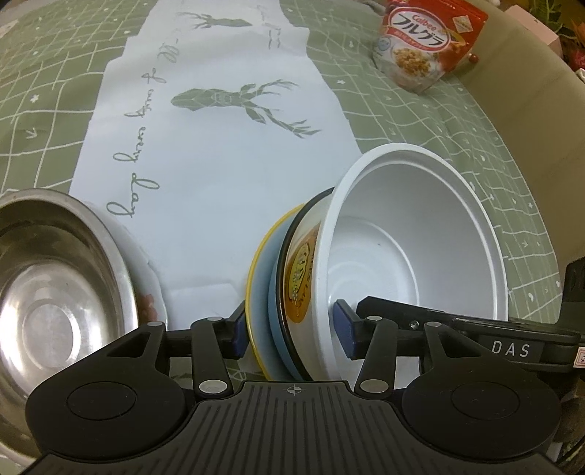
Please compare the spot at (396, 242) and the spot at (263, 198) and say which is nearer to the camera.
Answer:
The spot at (396, 242) is closer to the camera.
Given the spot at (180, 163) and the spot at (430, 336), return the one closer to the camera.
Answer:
The closer one is the spot at (430, 336).
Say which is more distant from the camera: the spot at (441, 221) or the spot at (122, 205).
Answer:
The spot at (122, 205) is further.
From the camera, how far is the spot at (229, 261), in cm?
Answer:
It's about 20.0 centimeters away.
